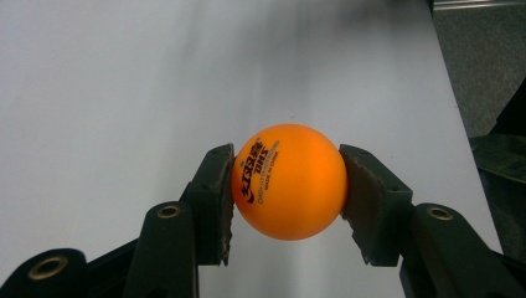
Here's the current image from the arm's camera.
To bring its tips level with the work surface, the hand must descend 3.2 inches.
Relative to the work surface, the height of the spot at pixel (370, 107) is 0.0 inches.
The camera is 7.4 inches above the work surface.
